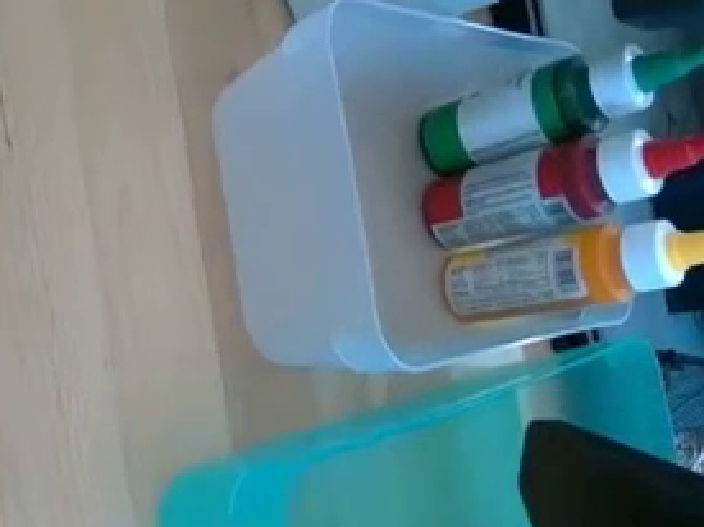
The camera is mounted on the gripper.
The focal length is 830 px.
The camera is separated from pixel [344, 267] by 0.273 metres.
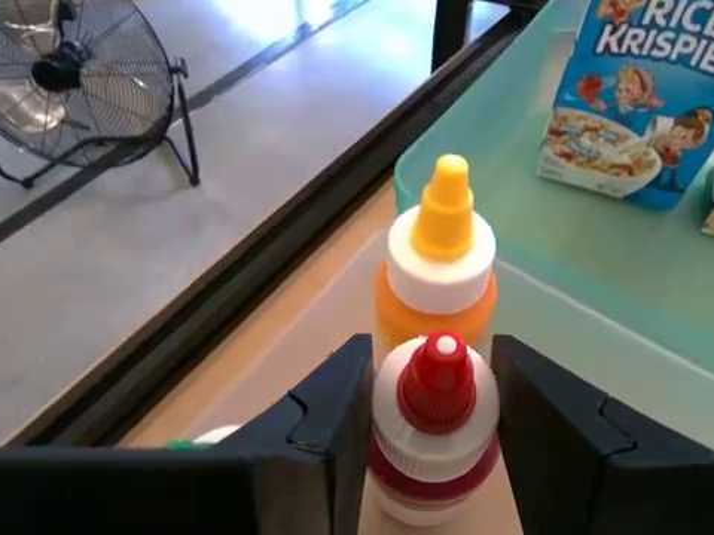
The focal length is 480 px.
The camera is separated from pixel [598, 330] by 0.207 metres.
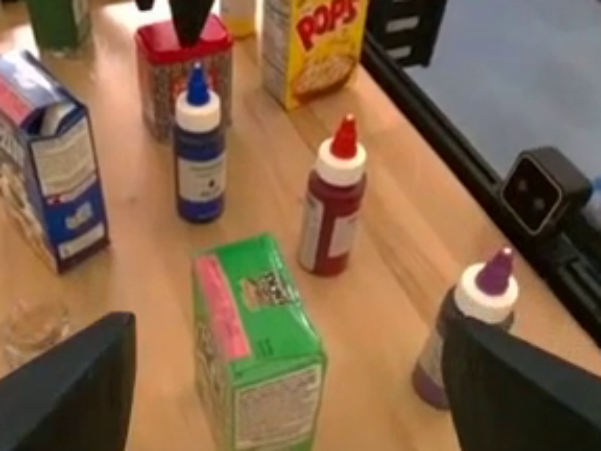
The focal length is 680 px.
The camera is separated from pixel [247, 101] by 0.572 metres.
